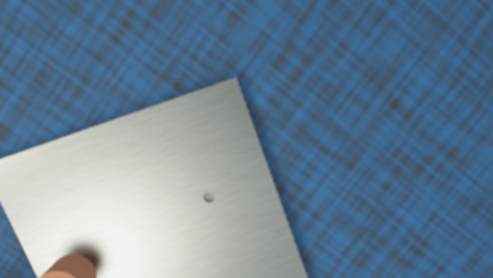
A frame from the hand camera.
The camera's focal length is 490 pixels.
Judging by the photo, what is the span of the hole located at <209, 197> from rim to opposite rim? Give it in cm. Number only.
0.9
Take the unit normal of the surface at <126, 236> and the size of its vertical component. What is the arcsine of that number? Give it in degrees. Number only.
90
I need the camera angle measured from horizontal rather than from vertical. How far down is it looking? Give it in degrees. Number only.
81
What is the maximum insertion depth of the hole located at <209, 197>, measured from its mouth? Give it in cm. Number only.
0.5
